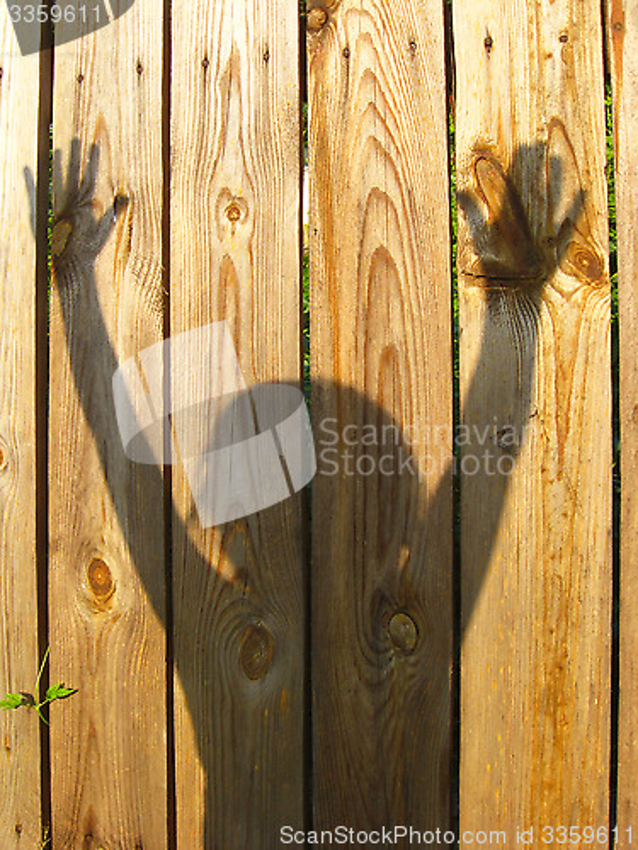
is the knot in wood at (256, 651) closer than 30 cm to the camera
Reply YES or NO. NO
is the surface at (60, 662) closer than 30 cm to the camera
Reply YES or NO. NO
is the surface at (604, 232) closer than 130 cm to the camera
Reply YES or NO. YES
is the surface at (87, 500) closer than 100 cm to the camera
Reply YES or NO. YES
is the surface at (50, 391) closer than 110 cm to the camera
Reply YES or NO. YES
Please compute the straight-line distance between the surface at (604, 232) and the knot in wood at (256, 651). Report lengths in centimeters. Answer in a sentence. The real-world distance between the surface at (604, 232) and the knot in wood at (256, 651) is approximately 48.2 cm.
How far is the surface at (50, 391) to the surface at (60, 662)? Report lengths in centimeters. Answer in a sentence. The straight-line distance between the surface at (50, 391) and the surface at (60, 662) is 25.0 cm.
